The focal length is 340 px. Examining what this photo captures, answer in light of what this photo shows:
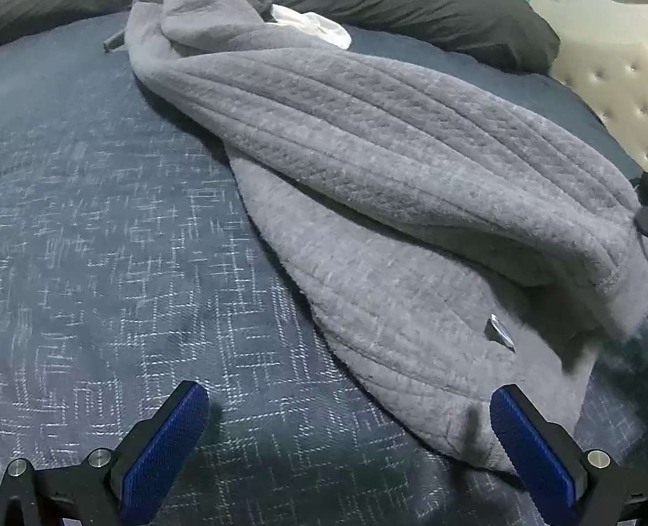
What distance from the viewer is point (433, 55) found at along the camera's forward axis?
65.1cm

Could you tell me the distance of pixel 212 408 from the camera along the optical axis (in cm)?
13.1

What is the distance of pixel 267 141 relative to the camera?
188mm

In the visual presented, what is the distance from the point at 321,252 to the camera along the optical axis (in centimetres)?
16.3

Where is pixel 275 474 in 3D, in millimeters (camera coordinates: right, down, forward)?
(-21, 86, 121)

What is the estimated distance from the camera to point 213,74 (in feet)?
0.651

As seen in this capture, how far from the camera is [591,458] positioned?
55mm

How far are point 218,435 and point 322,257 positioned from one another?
9.3 centimetres

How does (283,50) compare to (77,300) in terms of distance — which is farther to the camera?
(283,50)

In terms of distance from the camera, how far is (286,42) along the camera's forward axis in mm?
201

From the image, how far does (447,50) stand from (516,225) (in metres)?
0.851

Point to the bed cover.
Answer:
(40, 248)

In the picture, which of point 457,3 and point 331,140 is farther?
point 457,3

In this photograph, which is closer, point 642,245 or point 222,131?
point 642,245

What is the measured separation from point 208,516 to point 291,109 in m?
0.207

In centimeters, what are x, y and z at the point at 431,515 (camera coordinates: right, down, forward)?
(4.6, 11.2, 11.7)

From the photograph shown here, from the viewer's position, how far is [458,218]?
0.152m

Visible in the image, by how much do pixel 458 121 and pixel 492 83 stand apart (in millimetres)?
663
